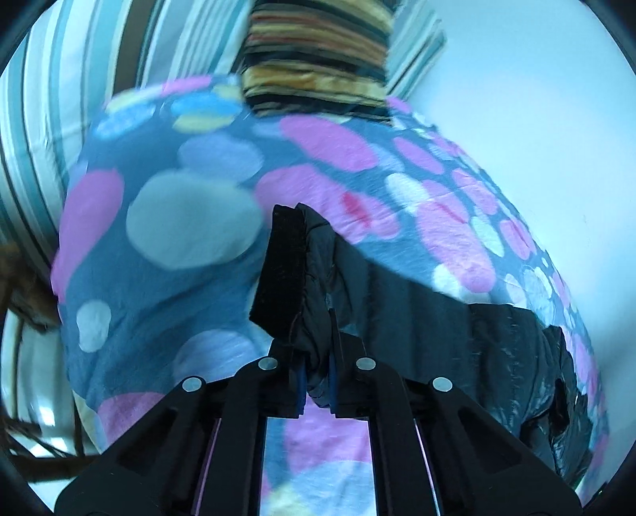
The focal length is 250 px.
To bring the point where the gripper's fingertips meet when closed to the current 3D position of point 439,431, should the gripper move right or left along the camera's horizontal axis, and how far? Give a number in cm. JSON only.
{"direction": "right", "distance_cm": 3.3}

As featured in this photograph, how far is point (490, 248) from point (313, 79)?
1.506 ft

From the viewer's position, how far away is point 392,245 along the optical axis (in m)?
0.262

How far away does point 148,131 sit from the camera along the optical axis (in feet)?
0.740

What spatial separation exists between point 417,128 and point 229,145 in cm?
61.2

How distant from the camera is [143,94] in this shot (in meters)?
0.277

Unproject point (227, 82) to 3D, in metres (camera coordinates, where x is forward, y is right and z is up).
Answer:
(0.380, -0.186, 0.353)

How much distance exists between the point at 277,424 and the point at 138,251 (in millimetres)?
144

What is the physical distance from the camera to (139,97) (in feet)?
0.884

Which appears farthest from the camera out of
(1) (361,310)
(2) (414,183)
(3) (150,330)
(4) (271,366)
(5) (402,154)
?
(5) (402,154)

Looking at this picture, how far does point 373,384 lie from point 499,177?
34.48 inches

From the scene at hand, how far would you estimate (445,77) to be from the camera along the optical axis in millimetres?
635

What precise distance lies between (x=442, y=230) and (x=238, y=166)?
28.5 cm

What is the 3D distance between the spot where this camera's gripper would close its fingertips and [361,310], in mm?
48

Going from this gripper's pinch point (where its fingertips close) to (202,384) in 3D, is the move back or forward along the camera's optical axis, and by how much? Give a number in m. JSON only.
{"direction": "back", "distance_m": 0.068}

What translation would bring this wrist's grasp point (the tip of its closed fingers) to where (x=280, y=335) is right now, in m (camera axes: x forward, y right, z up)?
(-0.041, -0.014, 0.005)

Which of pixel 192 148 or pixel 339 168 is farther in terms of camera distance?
pixel 339 168

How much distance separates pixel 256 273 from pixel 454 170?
0.575 meters

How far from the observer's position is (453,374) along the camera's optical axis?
0.167 m

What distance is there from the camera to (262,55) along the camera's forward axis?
0.320m

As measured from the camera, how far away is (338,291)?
16.7 cm

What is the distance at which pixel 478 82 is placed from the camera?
55.1 cm

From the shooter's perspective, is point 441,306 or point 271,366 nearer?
point 271,366

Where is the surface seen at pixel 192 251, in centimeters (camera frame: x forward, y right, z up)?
(15.7, -8.9, 0.4)

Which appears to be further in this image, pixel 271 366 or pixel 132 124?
pixel 132 124

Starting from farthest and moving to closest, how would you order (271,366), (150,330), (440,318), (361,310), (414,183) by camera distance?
(414,183) > (440,318) > (361,310) > (150,330) > (271,366)

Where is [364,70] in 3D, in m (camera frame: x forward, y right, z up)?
(0.435, 0.102, 0.424)
